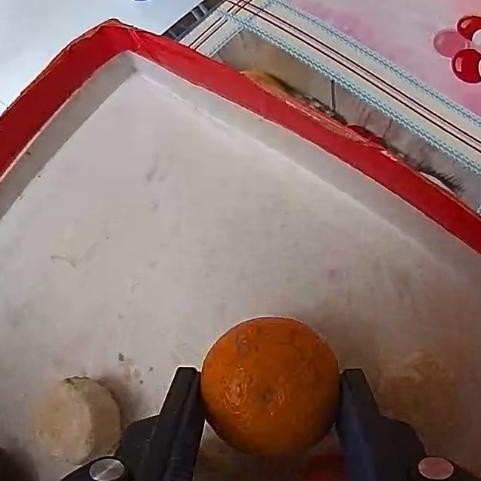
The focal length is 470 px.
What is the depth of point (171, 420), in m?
0.094
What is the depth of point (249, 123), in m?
0.155
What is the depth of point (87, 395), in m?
0.120
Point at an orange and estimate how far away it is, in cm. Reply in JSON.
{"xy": [268, 381], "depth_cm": 10.3}
